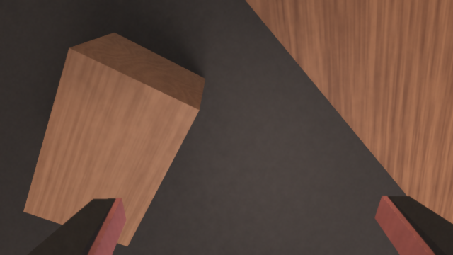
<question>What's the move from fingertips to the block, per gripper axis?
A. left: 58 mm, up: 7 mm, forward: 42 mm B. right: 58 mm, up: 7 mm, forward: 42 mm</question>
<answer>A</answer>
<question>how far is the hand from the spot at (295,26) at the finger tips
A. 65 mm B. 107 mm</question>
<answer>B</answer>
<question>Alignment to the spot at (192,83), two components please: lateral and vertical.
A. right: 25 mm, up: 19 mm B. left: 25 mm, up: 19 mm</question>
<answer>B</answer>
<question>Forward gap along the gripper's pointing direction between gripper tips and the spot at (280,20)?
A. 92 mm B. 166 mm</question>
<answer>A</answer>
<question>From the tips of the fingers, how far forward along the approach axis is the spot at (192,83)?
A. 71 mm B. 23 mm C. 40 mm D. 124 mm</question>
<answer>A</answer>
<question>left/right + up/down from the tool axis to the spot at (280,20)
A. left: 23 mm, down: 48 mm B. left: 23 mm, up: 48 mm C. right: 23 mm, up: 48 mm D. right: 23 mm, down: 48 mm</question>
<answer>C</answer>
